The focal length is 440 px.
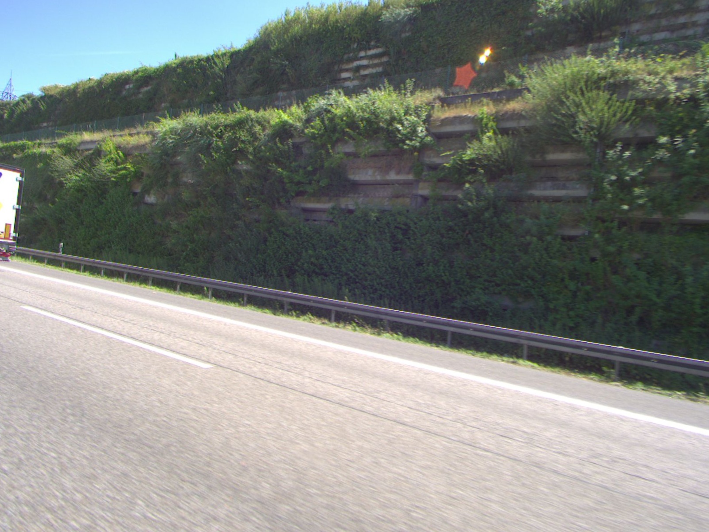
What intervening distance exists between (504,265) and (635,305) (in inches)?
147

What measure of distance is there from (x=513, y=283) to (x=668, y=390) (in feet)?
16.9

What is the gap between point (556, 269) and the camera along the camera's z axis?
13158mm

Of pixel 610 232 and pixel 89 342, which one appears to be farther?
pixel 610 232

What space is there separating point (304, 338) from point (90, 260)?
16436 mm

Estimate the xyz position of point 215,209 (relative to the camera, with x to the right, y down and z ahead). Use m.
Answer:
(-6.96, -2.72, 21.89)

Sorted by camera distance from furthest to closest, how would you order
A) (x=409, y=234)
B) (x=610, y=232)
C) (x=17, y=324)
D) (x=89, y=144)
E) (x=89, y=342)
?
(x=89, y=144)
(x=409, y=234)
(x=610, y=232)
(x=17, y=324)
(x=89, y=342)

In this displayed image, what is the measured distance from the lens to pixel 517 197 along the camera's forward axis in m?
14.7

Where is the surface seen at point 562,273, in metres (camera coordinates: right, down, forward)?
(6.33, 0.23, 13.43)

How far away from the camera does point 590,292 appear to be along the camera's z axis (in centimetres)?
1297

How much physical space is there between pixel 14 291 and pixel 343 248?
10491mm

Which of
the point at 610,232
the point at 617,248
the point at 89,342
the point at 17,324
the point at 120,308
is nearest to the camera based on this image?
the point at 89,342

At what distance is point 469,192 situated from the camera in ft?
48.6

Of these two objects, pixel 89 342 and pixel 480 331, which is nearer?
pixel 89 342

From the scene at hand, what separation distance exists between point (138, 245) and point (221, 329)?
58.0ft

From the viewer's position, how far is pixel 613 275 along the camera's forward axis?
12.6 meters

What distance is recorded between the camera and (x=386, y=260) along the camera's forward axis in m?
16.2

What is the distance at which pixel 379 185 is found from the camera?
18784 millimetres

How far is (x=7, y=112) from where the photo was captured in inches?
2073

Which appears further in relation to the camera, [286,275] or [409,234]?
[286,275]

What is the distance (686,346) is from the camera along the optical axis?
1152 cm

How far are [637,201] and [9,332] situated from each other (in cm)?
1459

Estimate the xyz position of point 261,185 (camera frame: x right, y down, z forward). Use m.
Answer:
(-4.30, -3.54, 20.25)
